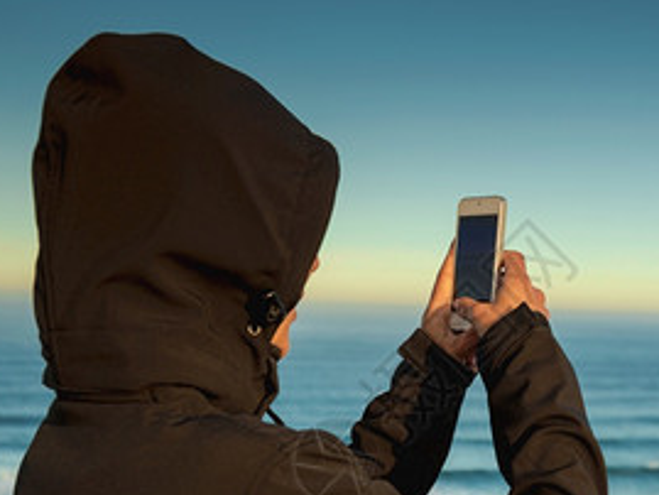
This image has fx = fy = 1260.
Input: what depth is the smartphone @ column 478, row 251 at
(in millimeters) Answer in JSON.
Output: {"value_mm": 1254}
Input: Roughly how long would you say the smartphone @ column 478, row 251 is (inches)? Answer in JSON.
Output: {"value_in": 5.3}
